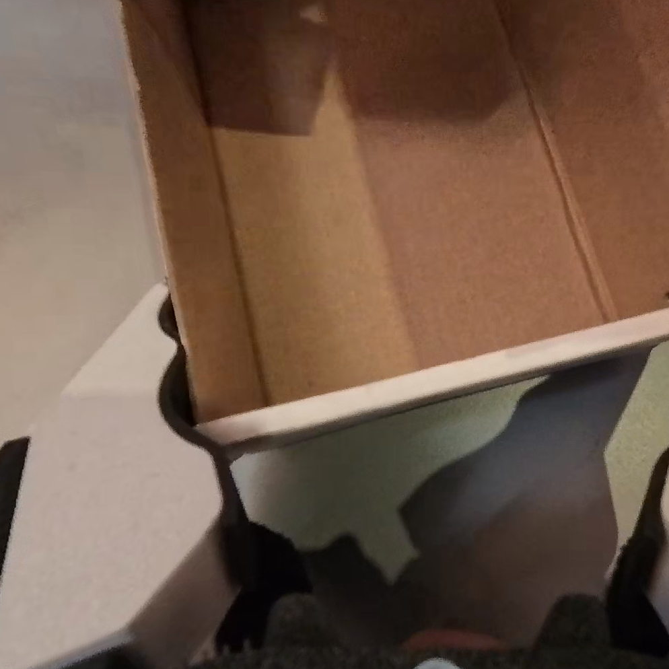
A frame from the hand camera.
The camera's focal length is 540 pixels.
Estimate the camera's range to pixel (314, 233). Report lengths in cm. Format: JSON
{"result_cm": 16.2}
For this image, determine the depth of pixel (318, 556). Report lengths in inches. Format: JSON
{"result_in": 5.8}
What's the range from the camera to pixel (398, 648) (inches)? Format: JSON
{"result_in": 5.6}
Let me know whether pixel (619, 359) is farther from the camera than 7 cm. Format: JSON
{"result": true}
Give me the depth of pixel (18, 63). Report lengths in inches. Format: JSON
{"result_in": 7.4}
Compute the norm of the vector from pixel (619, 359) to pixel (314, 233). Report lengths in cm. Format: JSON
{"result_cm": 9.6}
